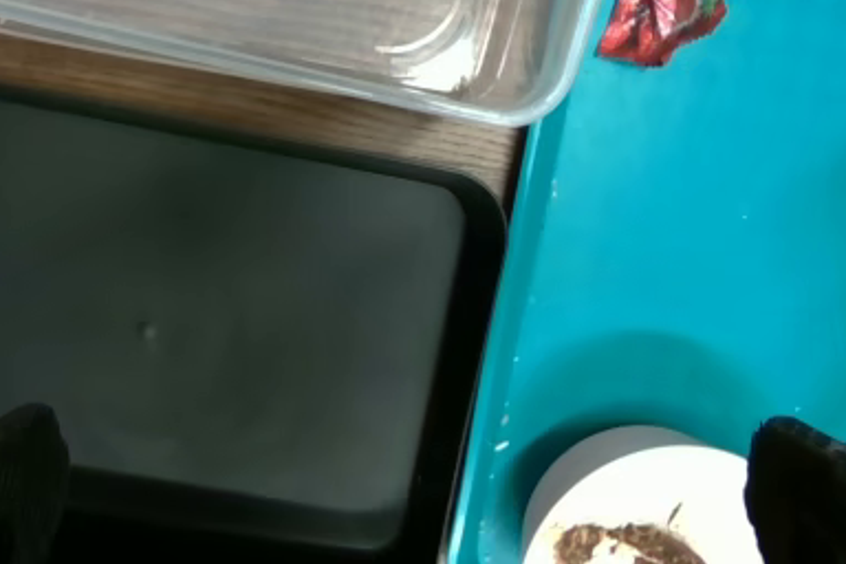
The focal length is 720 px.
Operator: Where should a highlight box go to cover the black tray at pixel 190,280, left or right?
Robot: Left.
Operator: If a printed copy of the photo were rotated by 180 degrees twice, where would the teal tray at pixel 807,197 be, left or right?
Robot: Right.
